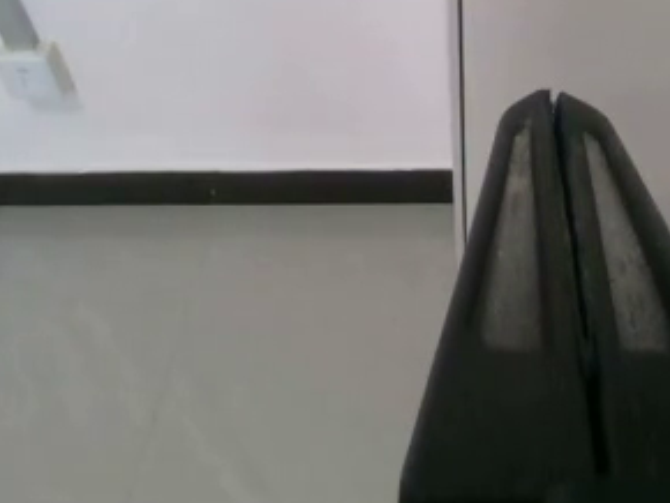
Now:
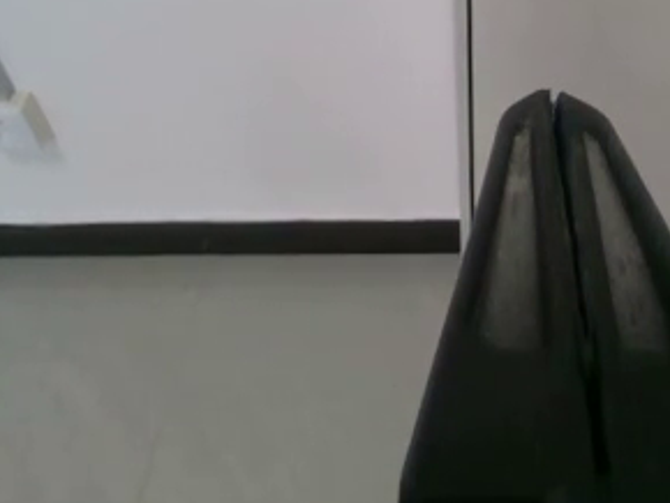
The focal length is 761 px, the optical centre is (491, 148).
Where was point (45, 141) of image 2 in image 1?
[66, 90]
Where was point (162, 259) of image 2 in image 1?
[173, 208]
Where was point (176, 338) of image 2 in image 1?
[187, 277]
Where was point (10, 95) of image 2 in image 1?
[35, 45]
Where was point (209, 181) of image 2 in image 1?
[218, 130]
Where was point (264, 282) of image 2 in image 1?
[269, 229]
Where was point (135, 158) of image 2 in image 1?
[150, 107]
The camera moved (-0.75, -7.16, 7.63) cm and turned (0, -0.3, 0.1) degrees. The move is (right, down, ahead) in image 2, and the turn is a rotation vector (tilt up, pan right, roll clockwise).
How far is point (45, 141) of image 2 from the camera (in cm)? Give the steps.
Same point in image 1: (66, 90)
Lens distortion: small
Without the rotation = (66, 90) rotated by (0, 0.3, -0.1) degrees = (71, 91)
Parallax in y = 91 - 141 = -50 px
Pixels from centre = 91 - 148 = -57 px
Depth = (focal length * move down - pixels from centre * move ahead) / parallax = (761 * (-7.16) - (-57) * 7.63) / (-50) = (-5448.76 - (-434.91)) / (-50) = -5013.85 / (-50) = 100.3 cm
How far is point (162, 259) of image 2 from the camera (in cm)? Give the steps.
Same point in image 1: (173, 208)
Lens distortion: small
Without the rotation = (173, 208) rotated by (0, 0.3, -0.1) degrees = (178, 208)
Parallax in y = 208 - 259 = -51 px
Pixels from centre = 208 - 148 = 60 px
Depth = (focal length * move down - pixels from centre * move ahead) / parallax = (761 * (-7.16) - 60 * 7.63) / (-51) = (-5448.76 - 457.8) / (-51) = -5906.56 / (-51) = 115.8 cm
